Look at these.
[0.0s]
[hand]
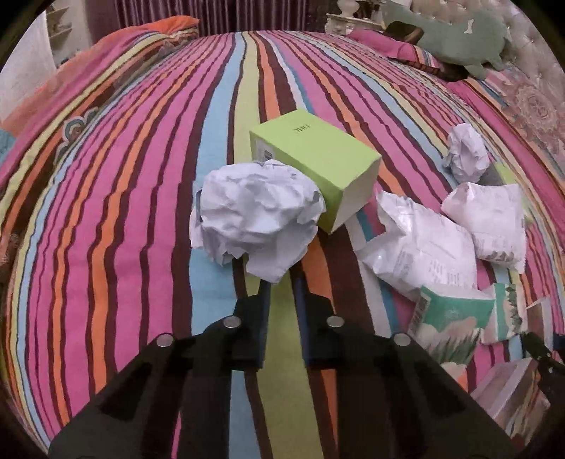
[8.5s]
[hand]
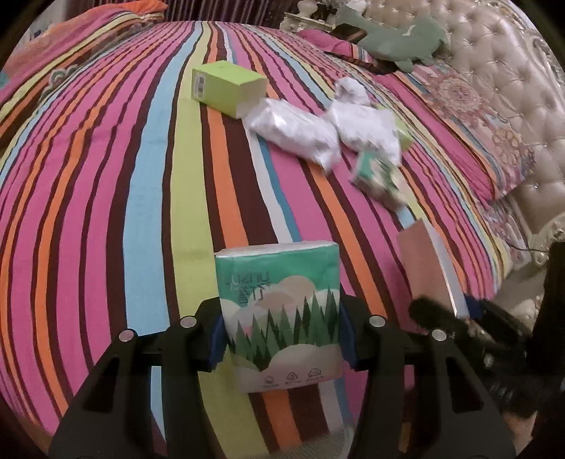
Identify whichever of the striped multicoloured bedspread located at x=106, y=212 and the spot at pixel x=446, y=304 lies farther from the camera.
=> The striped multicoloured bedspread located at x=106, y=212.
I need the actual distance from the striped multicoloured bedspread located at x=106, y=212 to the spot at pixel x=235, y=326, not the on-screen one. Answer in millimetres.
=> 140 millimetres.
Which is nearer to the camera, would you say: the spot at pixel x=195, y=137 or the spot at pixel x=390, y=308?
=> The spot at pixel x=390, y=308.
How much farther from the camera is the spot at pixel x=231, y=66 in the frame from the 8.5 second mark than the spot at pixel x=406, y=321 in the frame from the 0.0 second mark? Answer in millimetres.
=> 92 millimetres.
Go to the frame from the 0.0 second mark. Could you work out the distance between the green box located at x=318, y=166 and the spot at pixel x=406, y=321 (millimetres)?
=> 121 millimetres.
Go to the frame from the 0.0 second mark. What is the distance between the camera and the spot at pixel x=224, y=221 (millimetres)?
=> 98 millimetres.
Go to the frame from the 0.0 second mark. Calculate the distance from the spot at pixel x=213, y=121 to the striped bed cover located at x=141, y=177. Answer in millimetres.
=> 107 millimetres.
